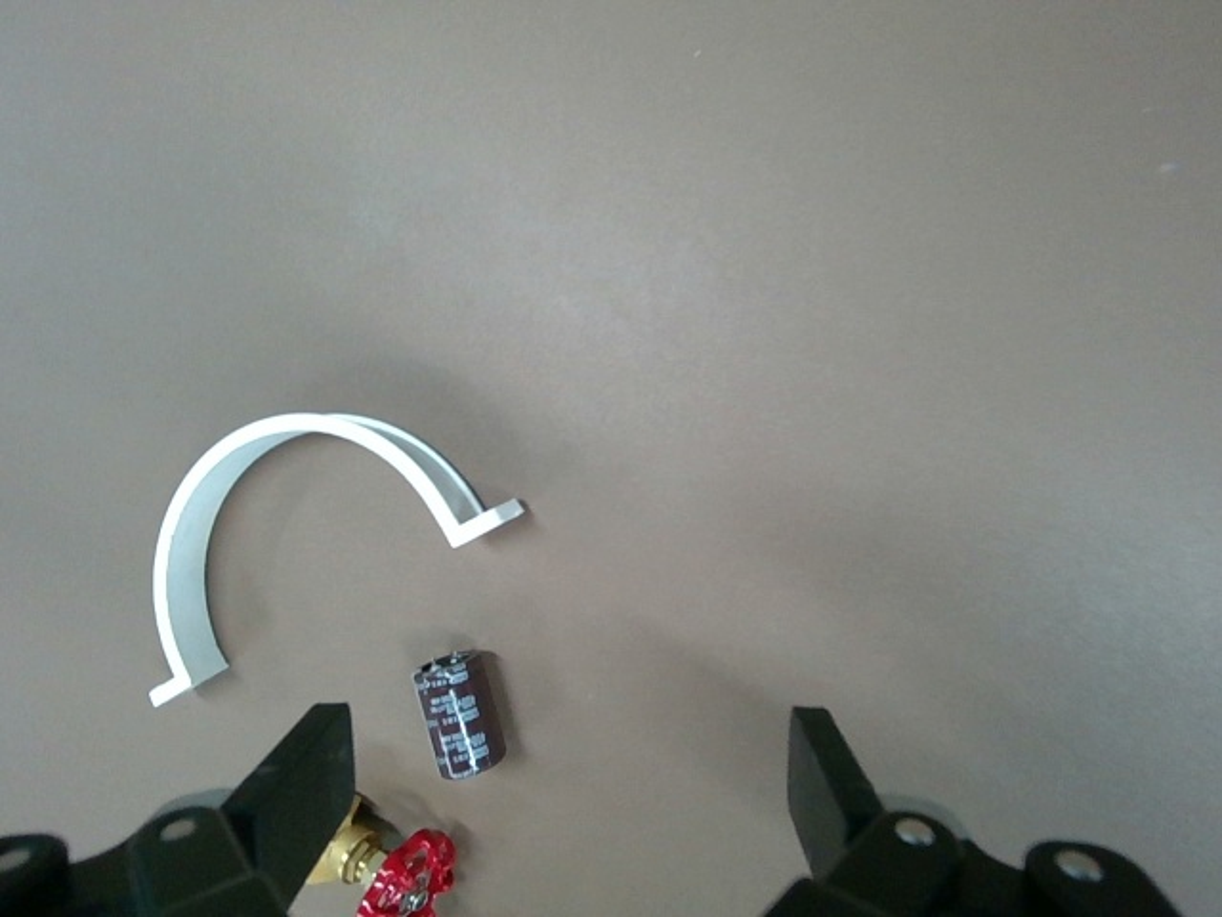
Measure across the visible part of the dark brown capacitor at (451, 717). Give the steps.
Physical size: about 2.9 cm
Edge pixels: (427, 724), (495, 705)
Size in the image = sqrt((495 - 427)^2 + (724 - 705)^2) = 71 px
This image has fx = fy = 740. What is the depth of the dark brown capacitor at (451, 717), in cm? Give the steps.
Depth = focal length * physical size / size in the image = 740 * 2.9 / 71 = 30.2 cm
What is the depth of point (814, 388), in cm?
29.1
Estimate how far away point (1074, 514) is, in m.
0.274
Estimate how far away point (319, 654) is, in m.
0.348
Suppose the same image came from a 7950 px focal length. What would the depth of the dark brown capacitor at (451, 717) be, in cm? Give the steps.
Depth = focal length * physical size / size in the image = 7950 * 2.9 / 71 = 324.7 cm
